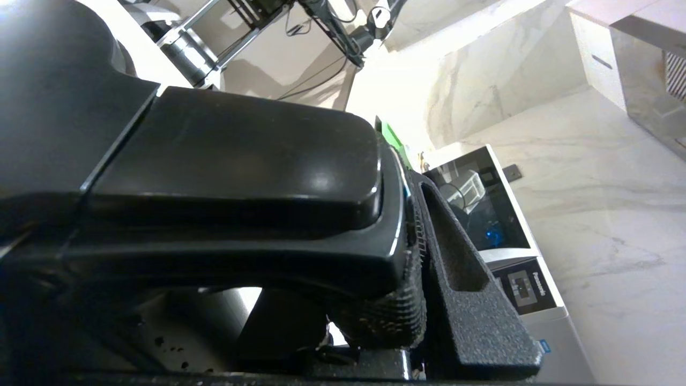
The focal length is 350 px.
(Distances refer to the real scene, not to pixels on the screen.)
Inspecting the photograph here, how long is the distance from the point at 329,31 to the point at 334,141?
48.94 inches

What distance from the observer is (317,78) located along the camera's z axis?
1.548 metres

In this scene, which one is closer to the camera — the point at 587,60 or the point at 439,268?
the point at 439,268

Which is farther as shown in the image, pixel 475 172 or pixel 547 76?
pixel 547 76

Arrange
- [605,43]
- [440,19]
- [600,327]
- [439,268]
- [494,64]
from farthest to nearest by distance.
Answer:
[440,19], [494,64], [605,43], [600,327], [439,268]

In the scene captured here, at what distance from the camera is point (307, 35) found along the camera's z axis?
1.443 meters

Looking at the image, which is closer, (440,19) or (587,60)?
(587,60)

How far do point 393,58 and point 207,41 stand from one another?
1.033 m

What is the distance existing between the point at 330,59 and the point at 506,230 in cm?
113.6

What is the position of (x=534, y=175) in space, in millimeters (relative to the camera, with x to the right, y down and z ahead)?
(679, -68, 1243)

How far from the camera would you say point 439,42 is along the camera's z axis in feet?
5.333

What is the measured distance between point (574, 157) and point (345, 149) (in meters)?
1.390

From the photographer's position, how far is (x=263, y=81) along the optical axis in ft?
5.209

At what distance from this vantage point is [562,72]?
56.29 inches

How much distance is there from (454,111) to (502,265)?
111.7cm

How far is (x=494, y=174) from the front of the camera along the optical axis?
2.541 ft

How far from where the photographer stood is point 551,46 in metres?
1.377

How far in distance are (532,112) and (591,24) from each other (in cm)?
38.8

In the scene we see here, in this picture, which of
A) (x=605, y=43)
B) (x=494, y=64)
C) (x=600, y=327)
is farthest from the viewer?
(x=494, y=64)

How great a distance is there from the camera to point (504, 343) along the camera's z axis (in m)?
0.064

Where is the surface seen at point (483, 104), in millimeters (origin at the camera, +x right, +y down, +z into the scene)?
(613, -400, 1546)

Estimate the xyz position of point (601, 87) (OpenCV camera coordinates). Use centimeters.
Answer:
(98.6, -41.3, 132.8)

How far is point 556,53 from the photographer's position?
1.391m
